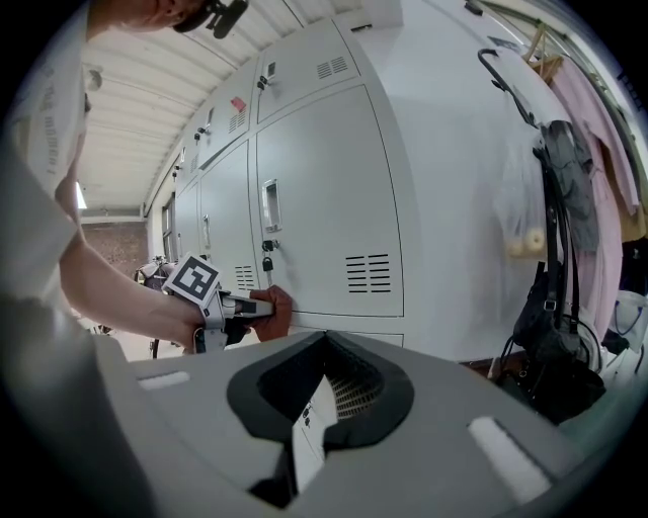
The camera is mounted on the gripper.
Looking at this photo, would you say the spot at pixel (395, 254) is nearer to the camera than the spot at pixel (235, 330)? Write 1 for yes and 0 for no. 1
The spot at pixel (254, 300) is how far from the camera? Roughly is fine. Roughly 26 centimeters
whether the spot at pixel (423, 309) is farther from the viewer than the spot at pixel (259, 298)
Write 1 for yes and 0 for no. 0
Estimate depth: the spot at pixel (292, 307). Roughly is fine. Roughly 30 centimeters
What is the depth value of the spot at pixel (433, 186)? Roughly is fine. Roughly 18 centimeters
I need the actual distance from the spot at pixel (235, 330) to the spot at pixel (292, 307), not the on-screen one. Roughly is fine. Roughly 12 centimeters
